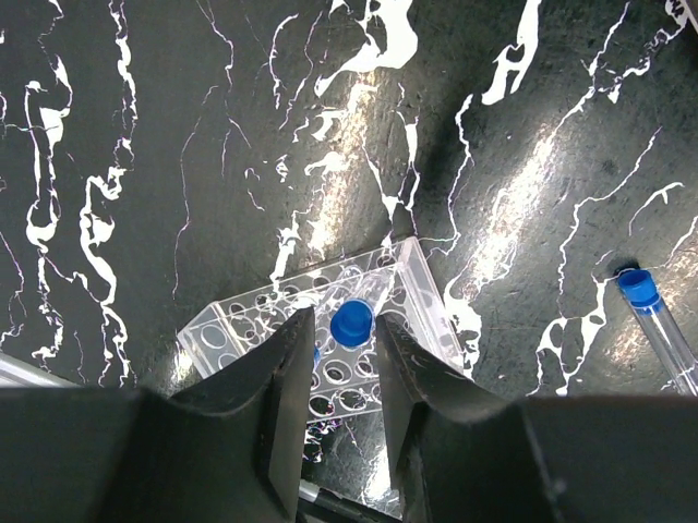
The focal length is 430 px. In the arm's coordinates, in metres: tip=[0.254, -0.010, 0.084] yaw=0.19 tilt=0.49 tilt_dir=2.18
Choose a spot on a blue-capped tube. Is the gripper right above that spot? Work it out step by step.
Blue-capped tube: pixel (636, 282)
Spot straight below the gripper: (345, 320)
Error right in the image ≈ 0.117 m
Error up in the image ≈ -0.002 m
Image right, in the arm's axes = (cos(yaw), sin(yaw)) = (cos(0.19), sin(0.19)) = (0.982, 0.189)
Image up, in the arm's axes = (-sin(yaw), cos(yaw)) = (-0.189, 0.982)
Move = error right * image right + error up * image up = 0.117 * (0.982, 0.189) + (-0.002) * (-0.189, 0.982) = (0.115, 0.020) m
Target = tip + move = (0.254, -0.010) + (0.115, 0.020) = (0.369, 0.010) m
Distance to move = sqrt(0.115^2 + 0.020^2) = 0.117 m
Lined up (within 0.02 m)? 0.117 >= 0.02, so no
